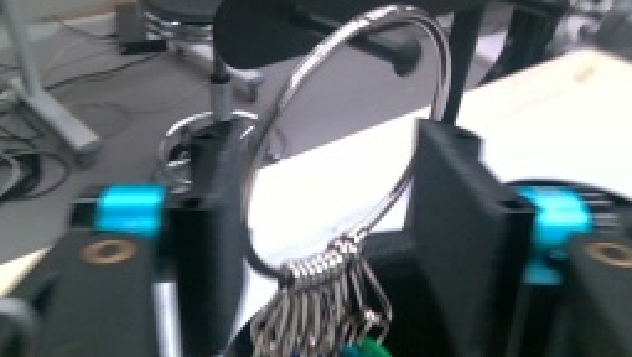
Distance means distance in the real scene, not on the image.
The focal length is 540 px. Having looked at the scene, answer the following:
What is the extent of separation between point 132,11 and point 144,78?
1.613 feet

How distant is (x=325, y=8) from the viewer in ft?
0.506

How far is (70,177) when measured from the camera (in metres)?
1.390

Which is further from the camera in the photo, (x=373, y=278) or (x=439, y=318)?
(x=439, y=318)

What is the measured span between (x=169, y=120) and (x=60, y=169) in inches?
14.19

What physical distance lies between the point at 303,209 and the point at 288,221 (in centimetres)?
1.8

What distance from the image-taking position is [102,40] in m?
2.064

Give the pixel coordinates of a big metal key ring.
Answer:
(320, 278)

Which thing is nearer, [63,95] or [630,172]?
[630,172]

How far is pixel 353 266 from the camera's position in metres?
0.183

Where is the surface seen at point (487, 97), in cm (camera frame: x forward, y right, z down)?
(51.8, 16.1, -7.7)

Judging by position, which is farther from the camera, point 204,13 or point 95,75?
point 95,75

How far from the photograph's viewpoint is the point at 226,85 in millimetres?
1172

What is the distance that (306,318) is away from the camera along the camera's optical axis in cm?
17.8

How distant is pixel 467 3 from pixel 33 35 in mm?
2291

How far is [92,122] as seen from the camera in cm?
160.3

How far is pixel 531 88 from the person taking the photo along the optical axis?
1.773 ft

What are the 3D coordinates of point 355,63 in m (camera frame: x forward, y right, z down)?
(2.040, 0.147, -0.438)
